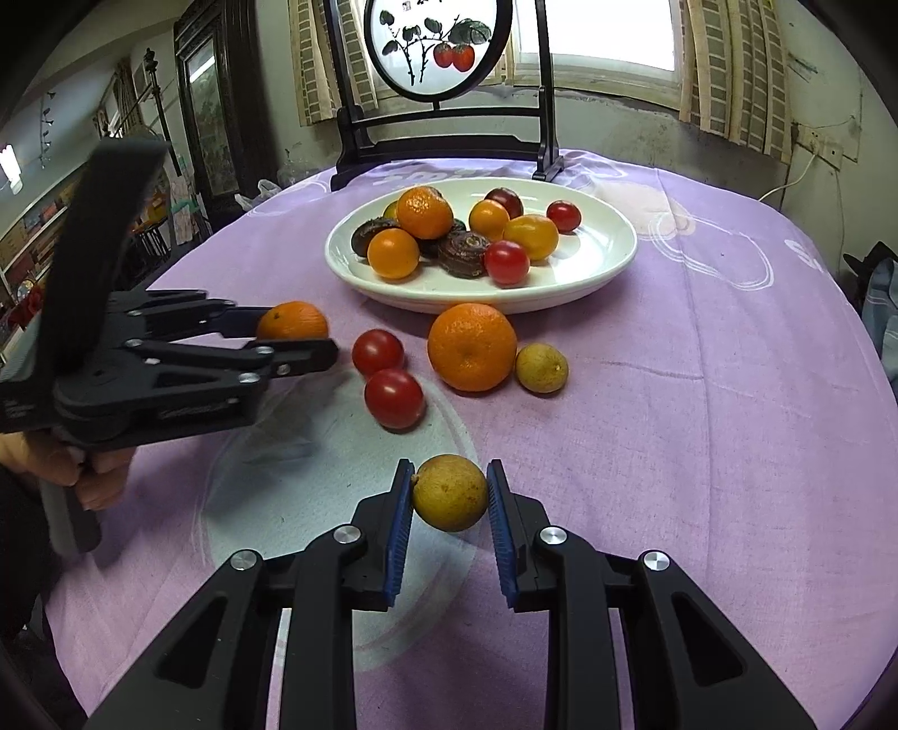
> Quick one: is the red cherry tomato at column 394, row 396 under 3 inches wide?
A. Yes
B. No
A.
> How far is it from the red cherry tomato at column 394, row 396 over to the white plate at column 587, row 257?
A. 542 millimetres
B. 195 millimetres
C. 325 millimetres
B.
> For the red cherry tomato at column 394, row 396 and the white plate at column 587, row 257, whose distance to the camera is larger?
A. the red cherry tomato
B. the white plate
B.
